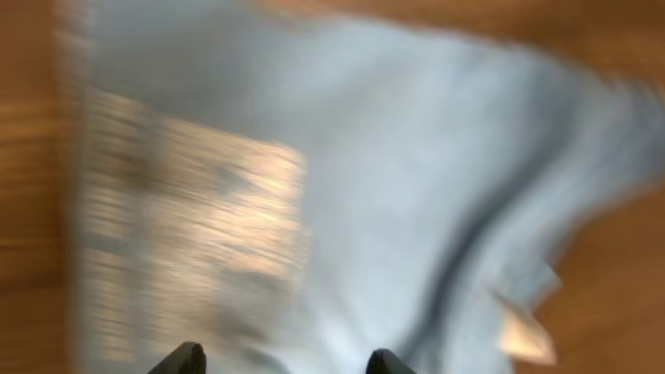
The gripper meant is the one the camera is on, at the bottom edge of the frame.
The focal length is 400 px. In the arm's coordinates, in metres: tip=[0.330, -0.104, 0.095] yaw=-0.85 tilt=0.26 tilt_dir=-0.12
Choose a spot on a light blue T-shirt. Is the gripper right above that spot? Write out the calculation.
Light blue T-shirt: pixel (386, 185)
Where the gripper would land: (245, 230)
Offset right in the image ~ 0.072 m
Offset up in the image ~ 0.021 m
Image right, in the arm's axes = (cos(yaw), sin(yaw)) = (cos(-0.85), sin(-0.85)) = (0.660, -0.751)
Image up, in the arm's axes = (-sin(yaw), cos(yaw)) = (0.751, 0.660)
Move = offset right * image right + offset up * image up = 0.072 * (0.660, -0.751) + 0.021 * (0.751, 0.660) = (0.063, -0.040) m
Target = tip + move = (0.330, -0.104) + (0.063, -0.040) = (0.393, -0.144) m
Length of the move = sqrt(0.063**2 + (-0.040)**2) = 0.075 m
Lined up (within 0.02 m)? 0.075 >= 0.02, so no
